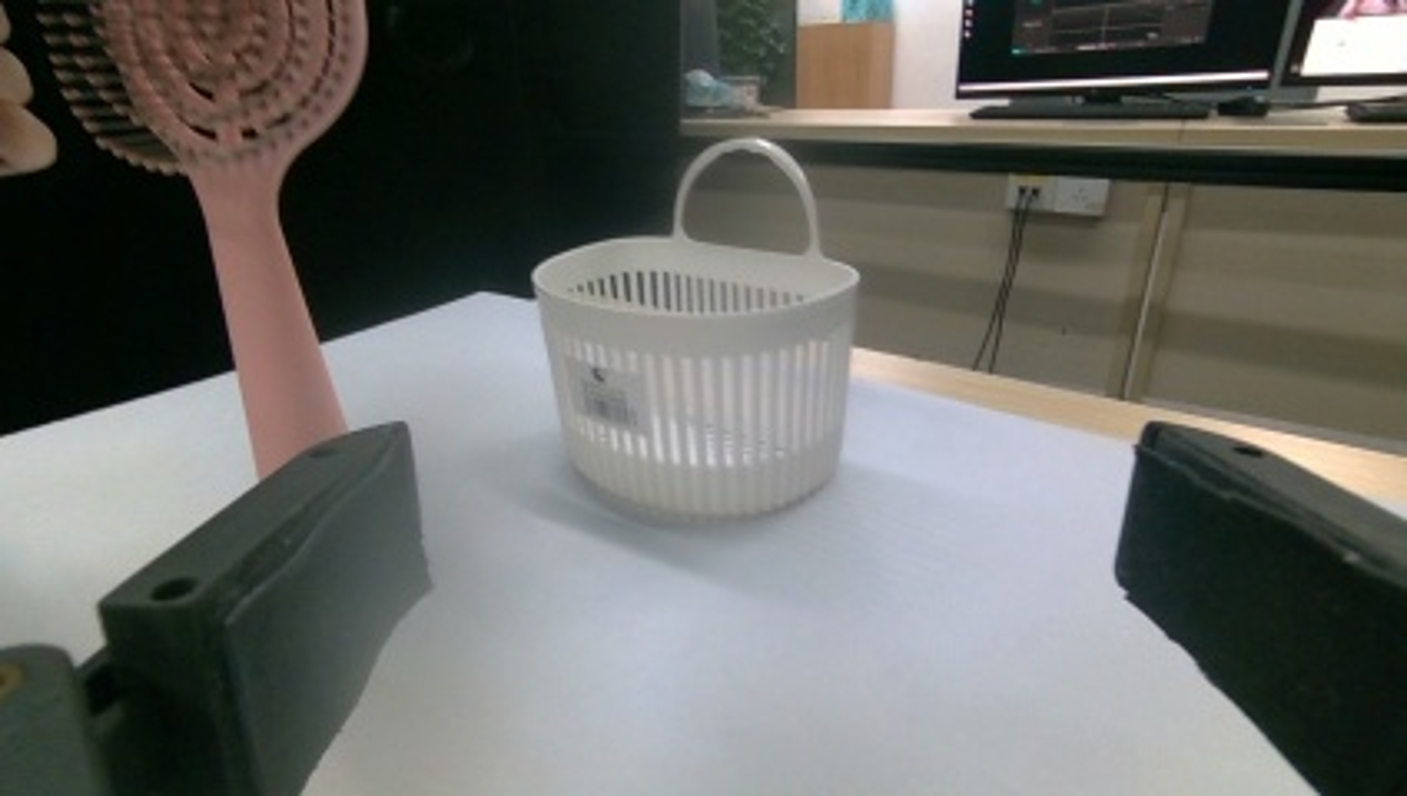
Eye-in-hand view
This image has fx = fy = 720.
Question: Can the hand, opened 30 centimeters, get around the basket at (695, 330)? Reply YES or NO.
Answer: YES.

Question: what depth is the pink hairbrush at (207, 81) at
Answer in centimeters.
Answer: 18.9 centimeters.

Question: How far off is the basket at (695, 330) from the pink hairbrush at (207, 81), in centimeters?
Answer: 16.9 centimeters.

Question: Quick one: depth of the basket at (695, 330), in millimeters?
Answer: 283 millimeters.

